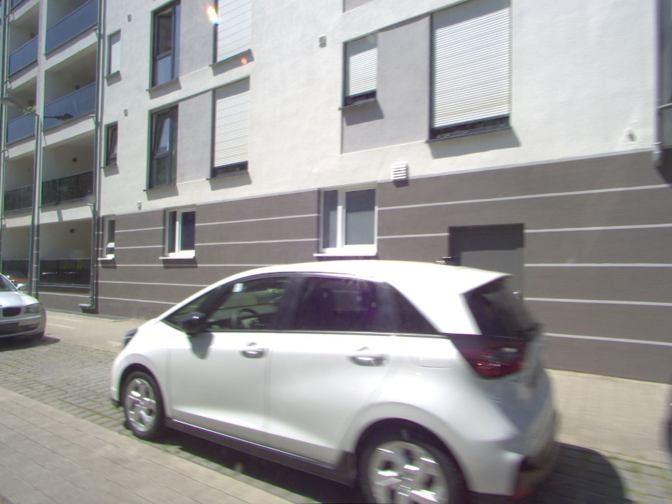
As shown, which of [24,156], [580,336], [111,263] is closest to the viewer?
[580,336]

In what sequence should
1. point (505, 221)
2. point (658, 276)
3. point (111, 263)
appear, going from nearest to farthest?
point (658, 276) < point (505, 221) < point (111, 263)

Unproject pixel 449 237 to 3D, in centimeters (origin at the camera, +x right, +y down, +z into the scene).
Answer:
(194, -25, 703)

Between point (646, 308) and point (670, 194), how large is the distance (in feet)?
4.82

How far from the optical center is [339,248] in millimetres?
8398

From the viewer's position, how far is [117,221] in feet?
42.3

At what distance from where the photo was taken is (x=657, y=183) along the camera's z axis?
17.8ft

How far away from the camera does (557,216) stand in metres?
6.10

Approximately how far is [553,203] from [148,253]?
411 inches

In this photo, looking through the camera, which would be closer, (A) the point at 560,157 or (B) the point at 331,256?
(A) the point at 560,157

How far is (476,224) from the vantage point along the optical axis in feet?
22.2

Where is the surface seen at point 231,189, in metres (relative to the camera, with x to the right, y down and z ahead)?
(-2.54, -1.46, 10.13)

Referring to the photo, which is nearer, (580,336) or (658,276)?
(658,276)

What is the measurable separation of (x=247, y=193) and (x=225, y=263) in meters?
1.71

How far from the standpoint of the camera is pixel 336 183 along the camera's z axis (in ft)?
27.5

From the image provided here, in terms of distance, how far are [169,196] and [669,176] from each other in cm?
1093

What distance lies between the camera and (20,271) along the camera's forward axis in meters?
17.1

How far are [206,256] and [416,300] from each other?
350 inches

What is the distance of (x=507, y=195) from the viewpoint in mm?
6512

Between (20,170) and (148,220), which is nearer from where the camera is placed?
(148,220)

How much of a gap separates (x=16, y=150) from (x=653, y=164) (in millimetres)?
21634

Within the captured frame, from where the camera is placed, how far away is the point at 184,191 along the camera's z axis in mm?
11181

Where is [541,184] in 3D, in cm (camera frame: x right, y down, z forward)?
(314, -99, 624)
